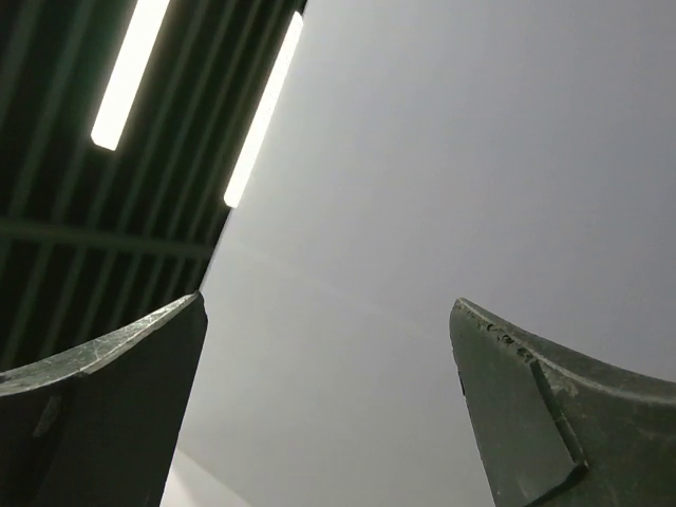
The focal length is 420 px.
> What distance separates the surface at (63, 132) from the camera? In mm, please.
1673
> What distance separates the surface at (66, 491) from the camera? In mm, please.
75
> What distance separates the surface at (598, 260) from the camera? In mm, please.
535
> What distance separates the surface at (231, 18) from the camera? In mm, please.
2097
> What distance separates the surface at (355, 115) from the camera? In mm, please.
694
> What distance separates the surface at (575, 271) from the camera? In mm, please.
545
